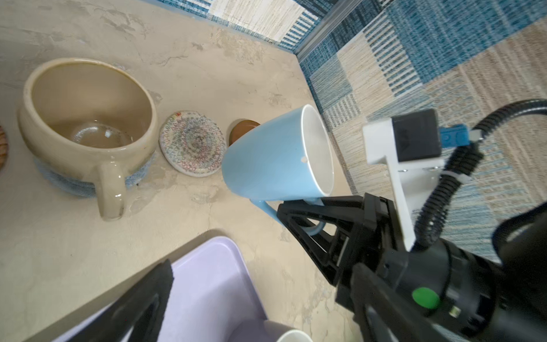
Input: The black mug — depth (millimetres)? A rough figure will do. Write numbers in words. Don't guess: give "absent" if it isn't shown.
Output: absent
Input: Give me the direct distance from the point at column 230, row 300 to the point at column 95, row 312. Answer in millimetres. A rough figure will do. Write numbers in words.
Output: one hundred forty-seven millimetres
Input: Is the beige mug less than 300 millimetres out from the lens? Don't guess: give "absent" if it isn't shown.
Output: yes
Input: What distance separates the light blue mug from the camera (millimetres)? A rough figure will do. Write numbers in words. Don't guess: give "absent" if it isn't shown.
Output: one hundred sixty-eight millimetres
